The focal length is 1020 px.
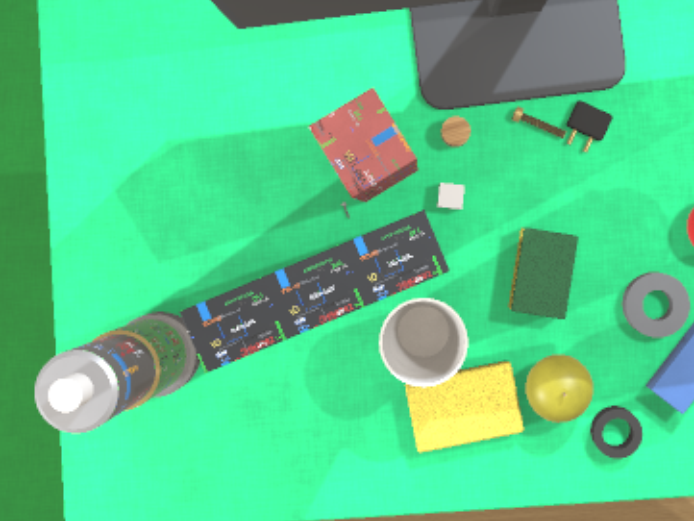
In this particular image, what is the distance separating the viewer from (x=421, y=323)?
107.3 centimetres

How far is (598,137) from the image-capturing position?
1.040 metres

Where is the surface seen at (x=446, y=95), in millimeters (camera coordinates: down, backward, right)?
(-174, -1056, 105)

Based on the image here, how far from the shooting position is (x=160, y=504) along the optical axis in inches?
43.51

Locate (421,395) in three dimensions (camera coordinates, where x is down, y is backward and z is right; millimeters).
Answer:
(139, -1055, 78)

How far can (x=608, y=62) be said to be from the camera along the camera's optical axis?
1042 millimetres

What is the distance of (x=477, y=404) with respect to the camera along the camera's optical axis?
1051mm

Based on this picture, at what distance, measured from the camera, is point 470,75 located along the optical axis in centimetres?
105.3

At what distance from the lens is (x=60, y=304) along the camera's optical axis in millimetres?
1105

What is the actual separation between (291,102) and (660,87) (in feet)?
1.289

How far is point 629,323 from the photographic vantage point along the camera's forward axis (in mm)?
1059

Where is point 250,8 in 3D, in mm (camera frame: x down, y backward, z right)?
(-210, -848, -80)

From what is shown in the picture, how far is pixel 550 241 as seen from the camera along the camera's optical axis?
1027 millimetres

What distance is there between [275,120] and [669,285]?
1.474 ft
